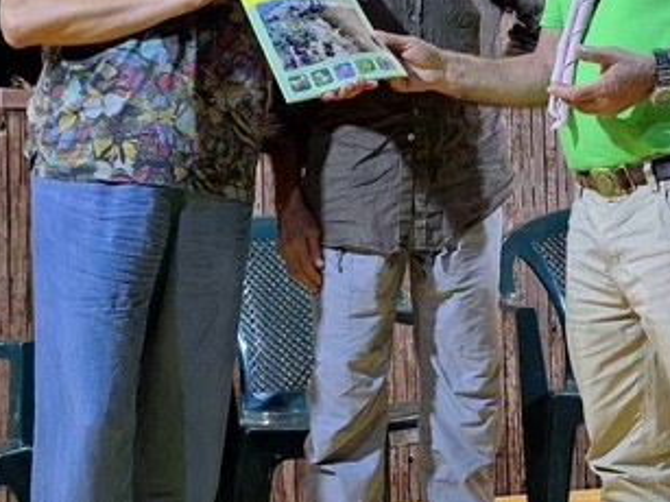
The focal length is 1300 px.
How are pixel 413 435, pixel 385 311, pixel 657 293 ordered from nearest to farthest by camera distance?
1. pixel 657 293
2. pixel 385 311
3. pixel 413 435

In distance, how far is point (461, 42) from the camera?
2744mm

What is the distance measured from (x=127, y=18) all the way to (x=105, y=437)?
0.73m

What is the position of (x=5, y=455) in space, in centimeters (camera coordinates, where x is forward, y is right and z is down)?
(277, -67, 42)

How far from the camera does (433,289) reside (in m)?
2.72

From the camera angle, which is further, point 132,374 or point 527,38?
point 527,38

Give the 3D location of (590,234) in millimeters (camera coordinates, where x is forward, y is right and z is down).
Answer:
(2394, 475, -30)

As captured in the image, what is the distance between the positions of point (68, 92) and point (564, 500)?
1633 millimetres

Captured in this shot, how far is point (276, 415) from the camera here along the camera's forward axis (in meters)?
3.20

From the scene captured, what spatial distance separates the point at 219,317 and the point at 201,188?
0.84ft

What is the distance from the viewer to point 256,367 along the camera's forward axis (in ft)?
11.5

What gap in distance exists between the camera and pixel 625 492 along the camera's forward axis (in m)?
2.44

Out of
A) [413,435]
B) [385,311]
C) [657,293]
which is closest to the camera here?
[657,293]

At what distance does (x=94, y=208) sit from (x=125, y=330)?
22cm

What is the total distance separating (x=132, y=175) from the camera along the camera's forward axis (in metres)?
2.28

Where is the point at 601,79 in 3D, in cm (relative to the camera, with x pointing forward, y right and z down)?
(213, 44, -29)

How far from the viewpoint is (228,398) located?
2.58 metres

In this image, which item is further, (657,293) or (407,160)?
(407,160)

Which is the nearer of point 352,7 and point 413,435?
point 352,7

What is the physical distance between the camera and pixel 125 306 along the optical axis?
2316 mm

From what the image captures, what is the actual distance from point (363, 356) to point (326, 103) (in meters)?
0.53

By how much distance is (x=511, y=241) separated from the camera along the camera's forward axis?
3.63m

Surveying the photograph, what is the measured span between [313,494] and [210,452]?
0.31m
